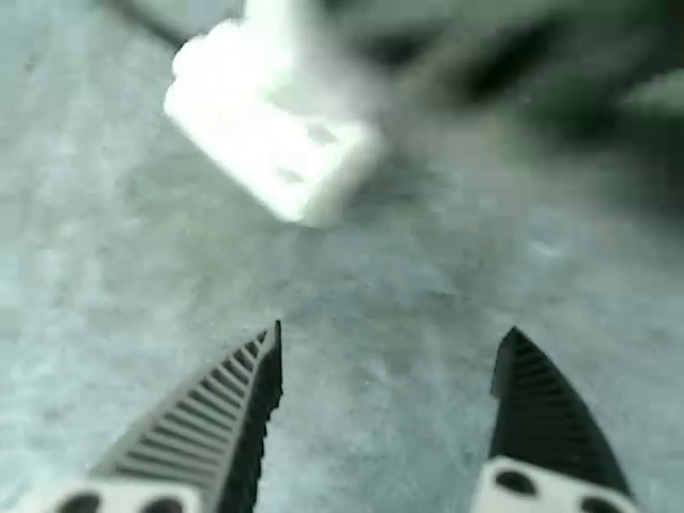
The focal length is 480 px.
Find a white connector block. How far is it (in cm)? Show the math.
Pixel: (300, 159)
Opposite edges: (193, 39), (349, 195)
Size in pixels = sqrt((349 - 193)^2 + (195 - 39)^2) = 221 px
Actual size: about 4.9 cm
Distance from the camera = focal length * actual size / size in pixels = 480 * 4.9 / 221 = 10.6 cm
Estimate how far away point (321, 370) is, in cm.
12.1
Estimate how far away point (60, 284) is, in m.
0.12
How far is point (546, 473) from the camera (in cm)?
7.3
